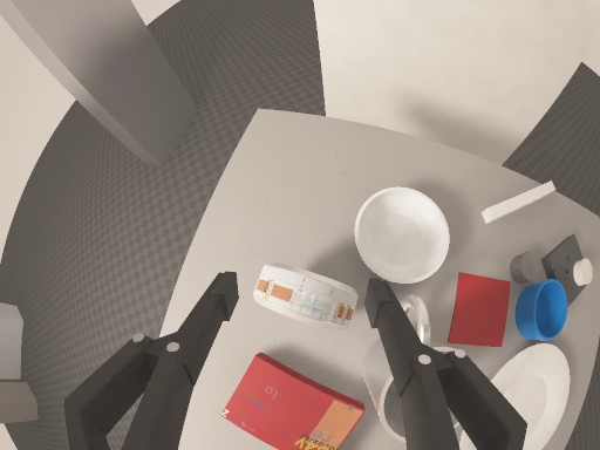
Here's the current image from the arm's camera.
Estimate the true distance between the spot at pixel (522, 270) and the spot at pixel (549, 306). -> 8.7 centimetres
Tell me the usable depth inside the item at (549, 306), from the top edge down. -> 3.2 centimetres
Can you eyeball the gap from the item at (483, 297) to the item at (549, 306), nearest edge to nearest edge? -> 1.5 centimetres
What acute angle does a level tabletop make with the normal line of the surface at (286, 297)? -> 80 deg
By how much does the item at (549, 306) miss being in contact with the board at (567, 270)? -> 1.1 centimetres
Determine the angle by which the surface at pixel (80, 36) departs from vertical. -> 0 deg
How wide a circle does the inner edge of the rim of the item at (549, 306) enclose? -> 6.5 centimetres
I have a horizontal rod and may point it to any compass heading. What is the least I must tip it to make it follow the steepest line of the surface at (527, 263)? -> 1 deg
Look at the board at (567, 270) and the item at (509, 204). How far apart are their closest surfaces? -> 7.1 centimetres
